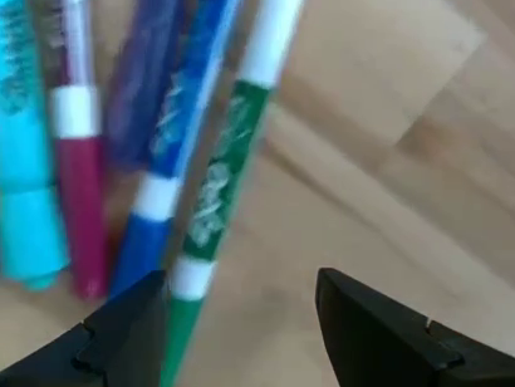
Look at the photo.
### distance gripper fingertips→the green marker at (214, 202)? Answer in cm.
2.4 centimeters

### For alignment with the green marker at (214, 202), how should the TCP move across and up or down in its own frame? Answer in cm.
left 0.9 centimeters, up 2.0 centimeters

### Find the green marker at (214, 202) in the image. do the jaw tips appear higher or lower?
lower

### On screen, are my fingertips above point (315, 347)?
yes

